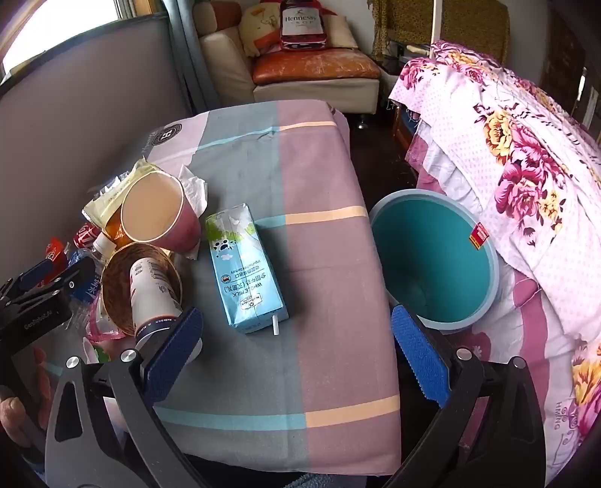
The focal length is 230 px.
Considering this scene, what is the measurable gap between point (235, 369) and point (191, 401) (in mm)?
61

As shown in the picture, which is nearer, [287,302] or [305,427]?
[305,427]

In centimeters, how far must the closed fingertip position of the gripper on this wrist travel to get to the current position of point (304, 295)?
9.0

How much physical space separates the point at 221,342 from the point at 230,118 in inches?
16.95

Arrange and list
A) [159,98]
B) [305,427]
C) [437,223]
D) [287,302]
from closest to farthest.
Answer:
[305,427] → [287,302] → [437,223] → [159,98]

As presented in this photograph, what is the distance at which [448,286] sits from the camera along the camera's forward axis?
396mm

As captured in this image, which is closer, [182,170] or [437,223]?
[182,170]

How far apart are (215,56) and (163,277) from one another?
3.553ft

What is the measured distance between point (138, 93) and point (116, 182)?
27.47 inches

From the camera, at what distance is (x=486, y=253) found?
0.285 metres

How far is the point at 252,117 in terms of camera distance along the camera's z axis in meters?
0.415

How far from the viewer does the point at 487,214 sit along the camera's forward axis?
32.3cm

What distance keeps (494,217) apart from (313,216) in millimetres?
349

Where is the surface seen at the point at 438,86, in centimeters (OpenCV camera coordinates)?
(37.2, -41.1, 41.8)

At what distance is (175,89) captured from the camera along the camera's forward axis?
866mm

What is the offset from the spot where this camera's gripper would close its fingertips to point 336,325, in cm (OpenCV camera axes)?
(3.5, 3.9, 7.1)

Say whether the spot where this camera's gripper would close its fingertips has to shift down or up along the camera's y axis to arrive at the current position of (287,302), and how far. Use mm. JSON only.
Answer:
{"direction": "down", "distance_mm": 21}

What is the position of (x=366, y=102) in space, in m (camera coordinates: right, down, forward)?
(0.366, -0.741, 1.022)

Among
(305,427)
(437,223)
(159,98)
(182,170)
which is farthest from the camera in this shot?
(159,98)

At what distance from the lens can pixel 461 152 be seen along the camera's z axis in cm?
39.6

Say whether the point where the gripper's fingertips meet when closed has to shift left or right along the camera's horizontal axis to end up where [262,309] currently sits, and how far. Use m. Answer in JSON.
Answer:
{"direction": "left", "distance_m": 0.028}

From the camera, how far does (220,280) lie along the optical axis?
19.2cm

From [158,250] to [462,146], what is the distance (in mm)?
591

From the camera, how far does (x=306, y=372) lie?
0.180 meters

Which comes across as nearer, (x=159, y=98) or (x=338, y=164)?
(x=338, y=164)

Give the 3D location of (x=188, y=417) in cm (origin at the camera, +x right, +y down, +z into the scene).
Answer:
(-10.5, 17.0, 15.7)

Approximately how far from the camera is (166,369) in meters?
0.068
